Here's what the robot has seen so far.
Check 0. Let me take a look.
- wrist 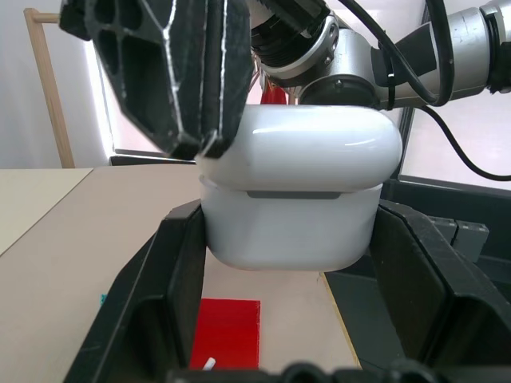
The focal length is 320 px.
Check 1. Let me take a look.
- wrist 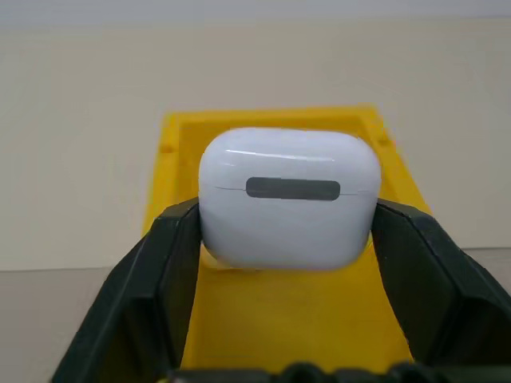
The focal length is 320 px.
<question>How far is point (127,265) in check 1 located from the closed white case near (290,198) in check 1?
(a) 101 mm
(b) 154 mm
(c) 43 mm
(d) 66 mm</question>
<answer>c</answer>
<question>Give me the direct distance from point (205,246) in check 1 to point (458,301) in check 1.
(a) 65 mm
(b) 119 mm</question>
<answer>a</answer>
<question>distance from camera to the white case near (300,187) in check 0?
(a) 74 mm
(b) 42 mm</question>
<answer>a</answer>
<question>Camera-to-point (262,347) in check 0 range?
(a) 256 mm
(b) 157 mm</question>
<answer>a</answer>
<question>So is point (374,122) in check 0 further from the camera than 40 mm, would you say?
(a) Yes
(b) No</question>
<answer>a</answer>
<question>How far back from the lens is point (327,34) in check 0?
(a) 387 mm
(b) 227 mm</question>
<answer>b</answer>
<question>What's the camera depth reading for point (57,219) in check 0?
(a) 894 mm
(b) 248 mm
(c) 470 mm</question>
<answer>c</answer>
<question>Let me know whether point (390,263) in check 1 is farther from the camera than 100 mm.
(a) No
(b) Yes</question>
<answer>a</answer>
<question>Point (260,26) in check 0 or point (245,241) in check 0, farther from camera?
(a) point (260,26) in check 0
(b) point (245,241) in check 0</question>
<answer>a</answer>
